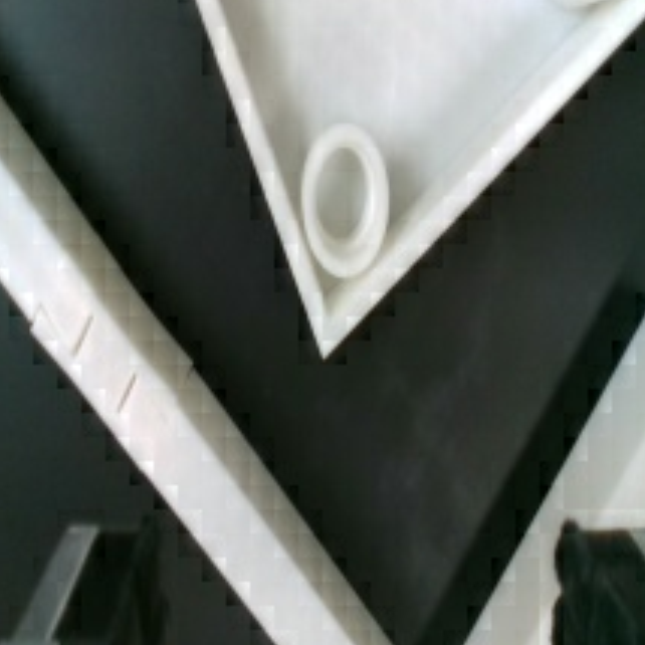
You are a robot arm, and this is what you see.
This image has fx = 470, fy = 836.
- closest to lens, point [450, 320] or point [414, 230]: point [414, 230]
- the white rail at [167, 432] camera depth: 18.6 cm
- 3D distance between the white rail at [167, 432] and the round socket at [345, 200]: 8.9 cm
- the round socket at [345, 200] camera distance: 20.1 cm
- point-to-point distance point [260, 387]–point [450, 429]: 8.8 cm
